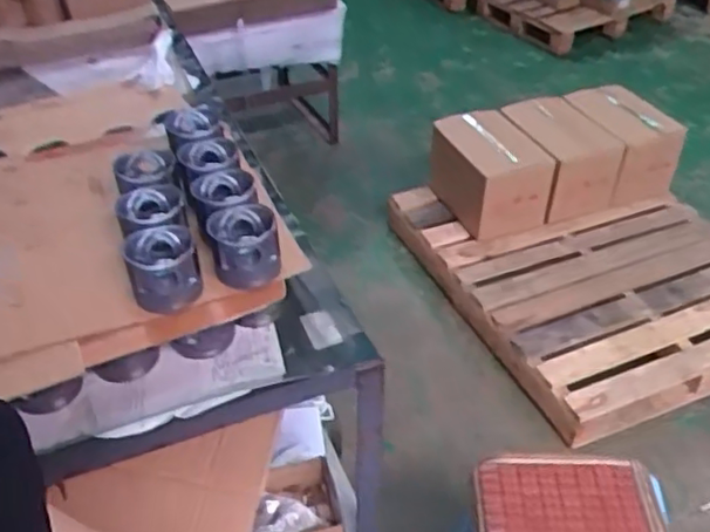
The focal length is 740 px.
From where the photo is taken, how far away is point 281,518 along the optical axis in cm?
115.3

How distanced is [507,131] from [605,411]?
82.6cm

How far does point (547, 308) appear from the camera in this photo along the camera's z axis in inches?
77.96

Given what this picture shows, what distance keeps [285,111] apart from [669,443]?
1.596 meters

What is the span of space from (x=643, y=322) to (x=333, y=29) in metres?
1.224

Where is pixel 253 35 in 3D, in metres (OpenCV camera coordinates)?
(-0.292, -0.664, 2.140)

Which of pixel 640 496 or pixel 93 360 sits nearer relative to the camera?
pixel 93 360

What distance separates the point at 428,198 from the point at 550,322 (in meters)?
0.556

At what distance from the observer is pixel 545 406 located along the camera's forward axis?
1771 mm

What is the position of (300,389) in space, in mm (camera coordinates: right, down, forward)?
(-66, 150, 900)

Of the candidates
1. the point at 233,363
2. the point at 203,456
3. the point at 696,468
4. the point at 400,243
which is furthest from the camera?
the point at 400,243

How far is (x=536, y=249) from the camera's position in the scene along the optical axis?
7.002 feet

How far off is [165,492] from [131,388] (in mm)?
238

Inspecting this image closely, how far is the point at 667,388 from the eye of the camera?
1.803 meters

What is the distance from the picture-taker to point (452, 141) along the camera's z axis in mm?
2169

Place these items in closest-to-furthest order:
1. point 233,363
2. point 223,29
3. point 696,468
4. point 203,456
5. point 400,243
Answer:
point 233,363 < point 203,456 < point 696,468 < point 223,29 < point 400,243

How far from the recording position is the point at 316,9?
211.1 cm

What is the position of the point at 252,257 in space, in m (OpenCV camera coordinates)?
(-0.123, -0.011, 0.892)

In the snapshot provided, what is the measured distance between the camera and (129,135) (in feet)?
3.772

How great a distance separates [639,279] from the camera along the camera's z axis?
6.805 feet

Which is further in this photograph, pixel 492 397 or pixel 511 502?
pixel 492 397

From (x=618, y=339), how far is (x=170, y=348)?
1333 mm

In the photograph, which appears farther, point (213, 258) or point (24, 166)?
point (24, 166)
